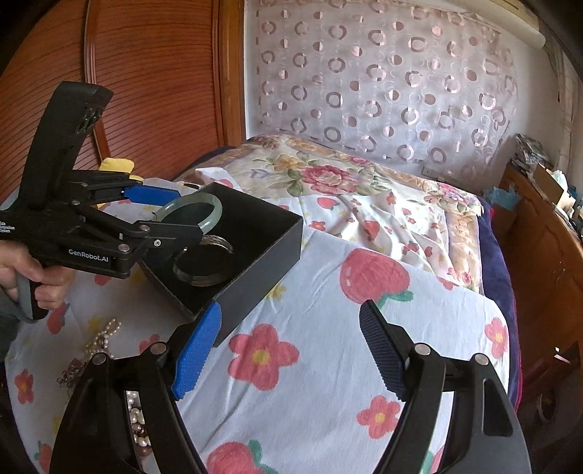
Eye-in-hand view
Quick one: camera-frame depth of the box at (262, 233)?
22.9 centimetres.
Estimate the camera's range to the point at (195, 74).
The depth is 80.1 centimetres.
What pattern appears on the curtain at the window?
The curtain is covered with a pattern of rings and round spots.
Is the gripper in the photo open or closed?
Open
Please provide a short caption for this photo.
Placing bangles in a bedroom
